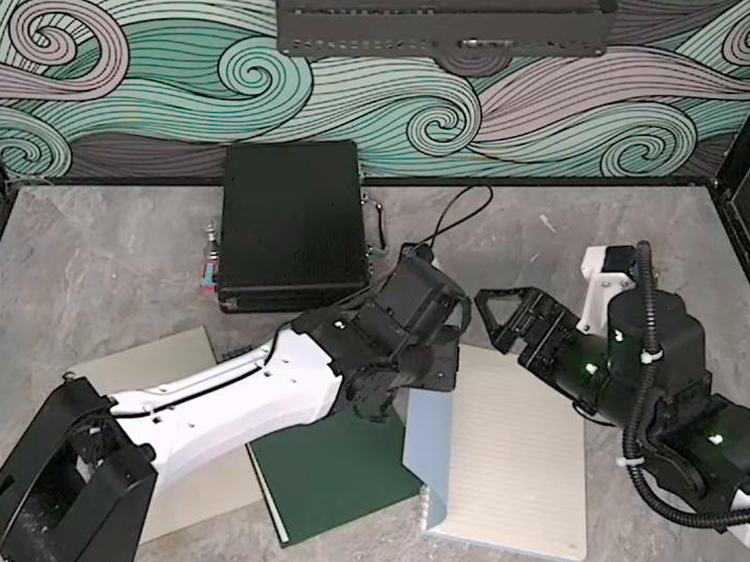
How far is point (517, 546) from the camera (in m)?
0.86
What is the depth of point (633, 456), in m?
0.58
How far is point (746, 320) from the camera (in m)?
1.07
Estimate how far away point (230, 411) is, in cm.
54.0
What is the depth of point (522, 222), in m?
1.19
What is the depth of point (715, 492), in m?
0.54
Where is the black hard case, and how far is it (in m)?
(288, 210), 1.181 m
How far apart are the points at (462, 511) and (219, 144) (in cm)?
67.0
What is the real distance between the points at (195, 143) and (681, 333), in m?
0.88
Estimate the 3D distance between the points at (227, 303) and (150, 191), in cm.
29.2
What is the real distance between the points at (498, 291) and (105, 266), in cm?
63.6
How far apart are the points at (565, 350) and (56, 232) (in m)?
0.81
